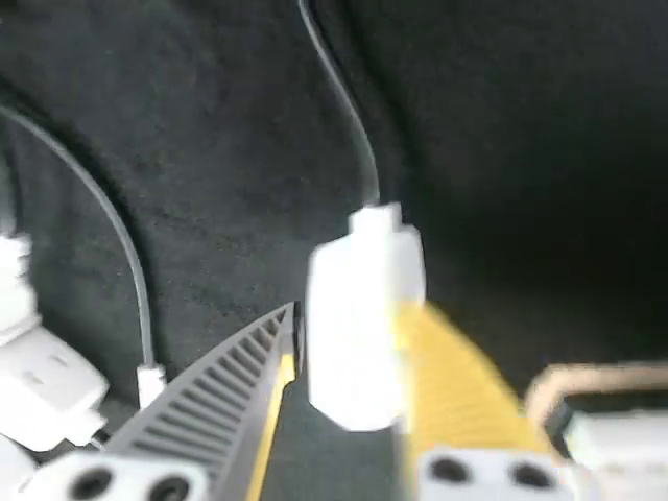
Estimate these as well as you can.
Q: what is distance of point <221, 358> to the camera
A: Approx. 10.4 centimetres
Q: Distance of point <144, 319> relative to point <221, 358>?
A: Approx. 8.4 centimetres
Q: How far back from the lens is point <37, 380>?
A: Approx. 16.5 centimetres
Q: Point <151, 199> — depth?
A: Approx. 16.4 centimetres
Q: what depth is point <54, 113> at
A: Approx. 16.5 centimetres
Q: Checking: how far is point <151, 199> from point <399, 318>?
A: Approx. 9.5 centimetres
